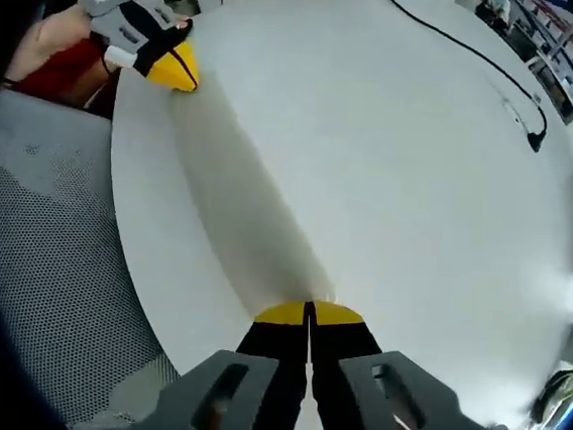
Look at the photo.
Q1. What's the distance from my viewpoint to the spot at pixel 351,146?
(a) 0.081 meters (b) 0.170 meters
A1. b

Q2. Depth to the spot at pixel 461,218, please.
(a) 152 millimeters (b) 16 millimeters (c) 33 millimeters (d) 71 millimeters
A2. a

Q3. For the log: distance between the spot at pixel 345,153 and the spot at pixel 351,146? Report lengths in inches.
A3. 0.4 inches.

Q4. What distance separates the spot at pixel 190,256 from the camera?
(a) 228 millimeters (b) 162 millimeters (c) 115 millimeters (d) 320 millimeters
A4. b

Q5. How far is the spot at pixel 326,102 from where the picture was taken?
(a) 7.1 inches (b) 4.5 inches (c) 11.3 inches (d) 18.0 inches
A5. a

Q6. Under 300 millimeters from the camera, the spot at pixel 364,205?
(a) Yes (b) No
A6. a

